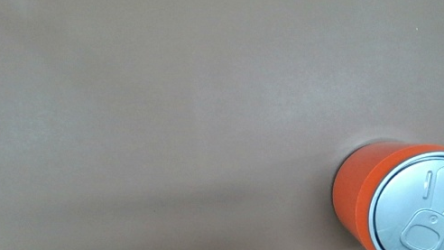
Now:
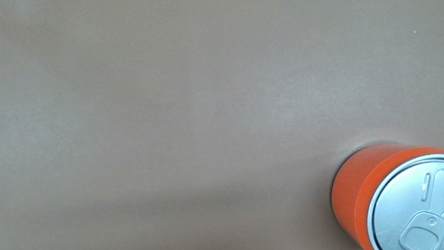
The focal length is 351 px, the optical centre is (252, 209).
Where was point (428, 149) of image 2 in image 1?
[429, 147]
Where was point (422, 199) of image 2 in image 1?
[424, 196]
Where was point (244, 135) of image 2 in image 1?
[245, 133]
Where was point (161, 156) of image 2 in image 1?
[162, 153]
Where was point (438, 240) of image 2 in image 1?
[439, 238]
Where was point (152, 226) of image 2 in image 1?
[152, 223]
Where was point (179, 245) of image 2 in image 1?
[179, 243]
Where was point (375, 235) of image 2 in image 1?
[377, 233]
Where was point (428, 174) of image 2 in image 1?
[429, 172]
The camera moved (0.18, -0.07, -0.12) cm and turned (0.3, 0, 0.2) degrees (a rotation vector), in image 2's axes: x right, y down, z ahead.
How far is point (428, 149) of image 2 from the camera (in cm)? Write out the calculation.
In image 1: (429, 147)
Lens distortion: small
Without the rotation = (429, 147) rotated by (-0.3, 0, -0.2) degrees = (429, 148)
Parallax in x = 429 - 428 = 1 px, too small to triangulate
Depth ≈ 44.7 cm
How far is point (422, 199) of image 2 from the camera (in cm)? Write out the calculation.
In image 1: (424, 196)
Lens distortion: small
Without the rotation = (424, 196) rotated by (-0.3, 0, -0.2) degrees = (424, 197)
Parallax in x = 424 - 422 = 2 px, too small to triangulate
Depth ≈ 44.2 cm
